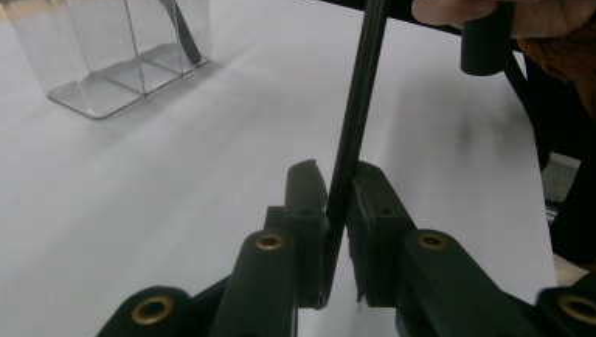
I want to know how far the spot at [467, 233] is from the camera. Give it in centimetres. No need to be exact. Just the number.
20
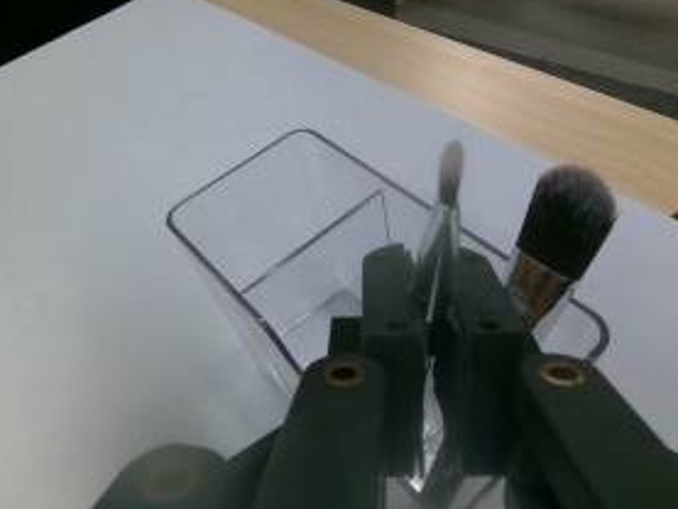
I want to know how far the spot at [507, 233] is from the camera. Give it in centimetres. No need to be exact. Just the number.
27
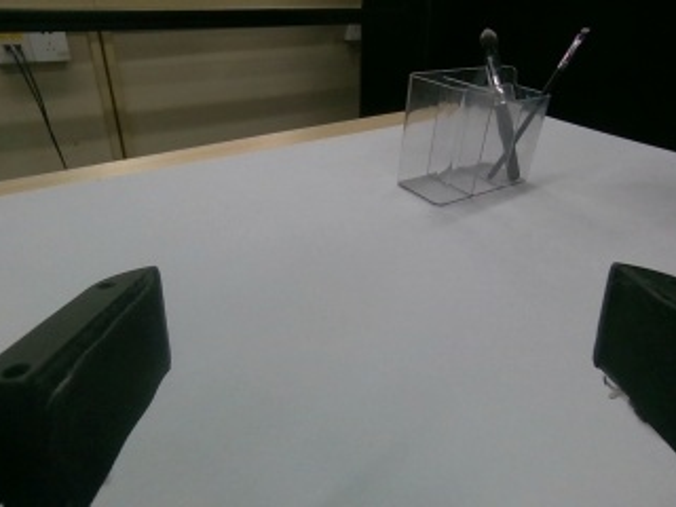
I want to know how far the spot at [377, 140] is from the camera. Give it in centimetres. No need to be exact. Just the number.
54
